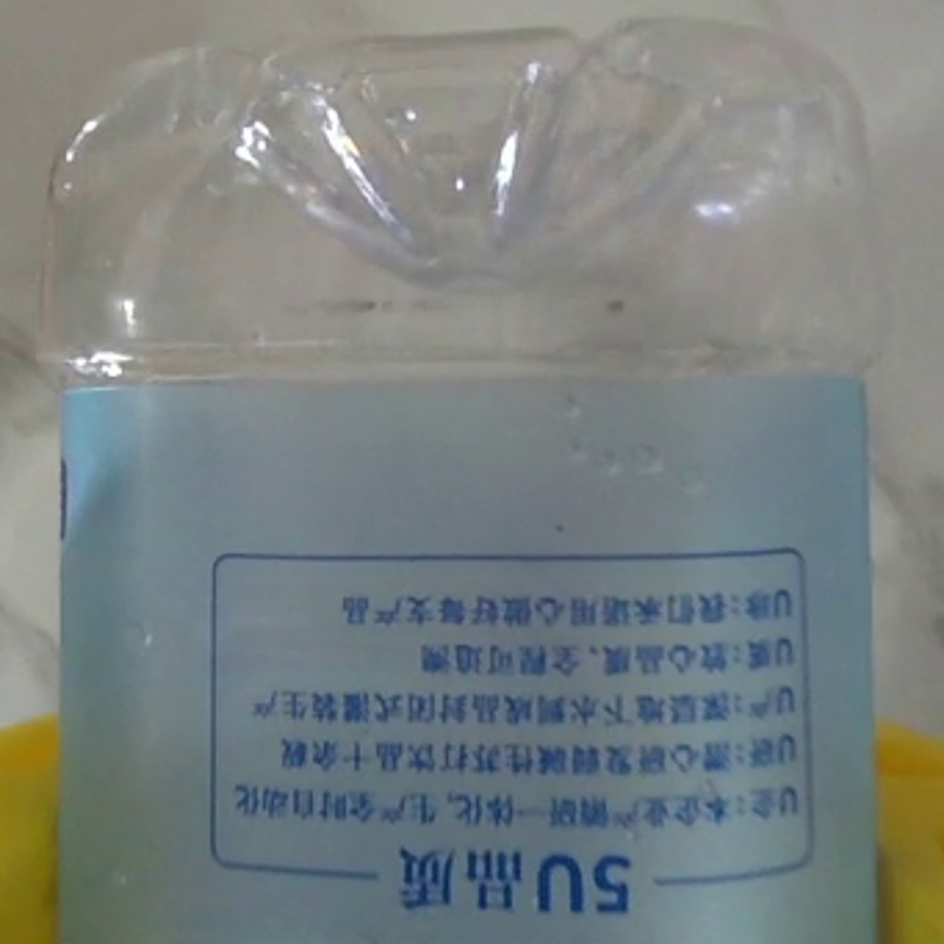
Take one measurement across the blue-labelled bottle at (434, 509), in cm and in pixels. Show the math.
True size: about 5.0 cm
Opposite edges: (65, 509), (865, 509)
Size in pixels = 865 - 65 = 800 px
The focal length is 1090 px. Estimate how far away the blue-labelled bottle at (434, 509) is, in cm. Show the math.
Depth = focal length * true size / size in pixels = 1090 * 5.0 / 800 = 6.8 cm
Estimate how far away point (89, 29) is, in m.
0.286
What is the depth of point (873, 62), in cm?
19.6
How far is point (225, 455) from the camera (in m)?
0.064
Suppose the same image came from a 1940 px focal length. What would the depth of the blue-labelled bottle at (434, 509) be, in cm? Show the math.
Depth = focal length * true size / size in pixels = 1940 * 5.0 / 800 = 12.1 cm
